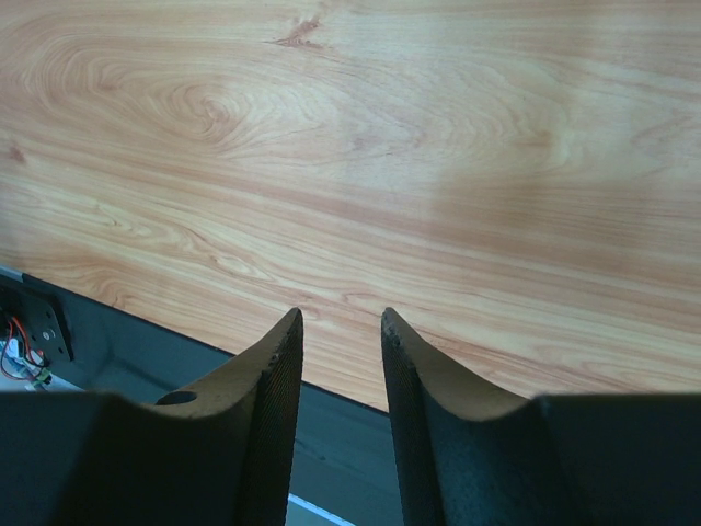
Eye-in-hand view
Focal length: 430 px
Q1. Which is farther away in this picture, the surface at column 583, row 136 or the surface at column 78, row 318?
A: the surface at column 583, row 136 B: the surface at column 78, row 318
A1. B

Q2. Between the surface at column 572, row 378 and the surface at column 78, row 318, what's the distance?
A: 38.6 cm B: 170.3 cm C: 357.9 cm D: 81.1 cm
A2. A

Q3. Let me check the distance from the surface at column 288, row 307 to the surface at column 315, row 347.
A: 14.0 cm B: 3.1 cm C: 6.5 cm
A3. B

Q4. What's the distance from my viewpoint to the surface at column 477, row 258?
A: 19.2 cm B: 9.7 cm
A4. A

